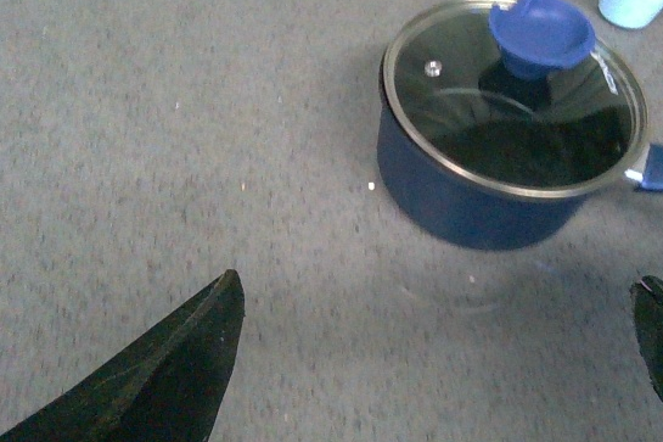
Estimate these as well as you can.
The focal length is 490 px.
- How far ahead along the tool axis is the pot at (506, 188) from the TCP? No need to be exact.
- approx. 146 mm
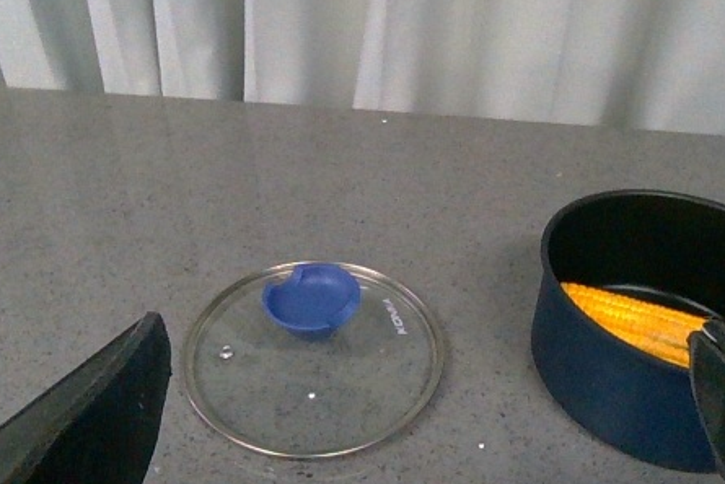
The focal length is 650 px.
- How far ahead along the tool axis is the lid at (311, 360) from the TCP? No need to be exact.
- approx. 235 mm
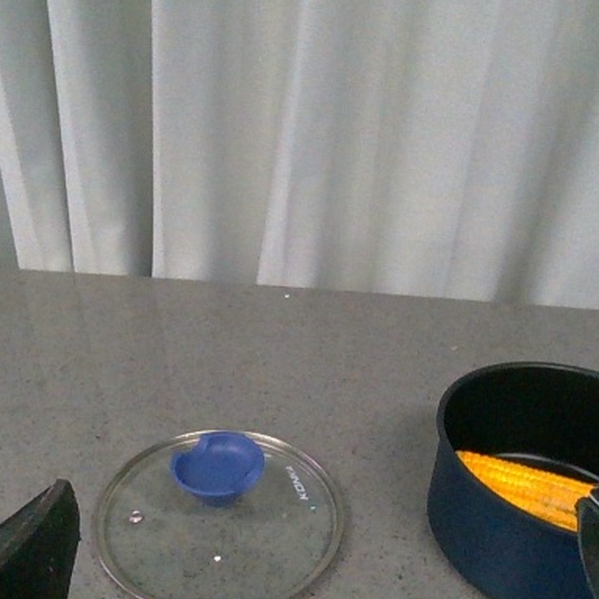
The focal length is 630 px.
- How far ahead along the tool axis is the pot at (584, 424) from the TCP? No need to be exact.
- approx. 292 mm
